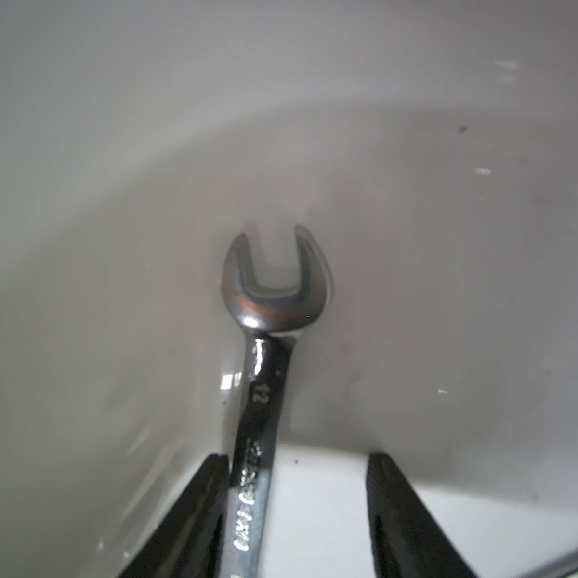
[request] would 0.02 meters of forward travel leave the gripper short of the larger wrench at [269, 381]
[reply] no
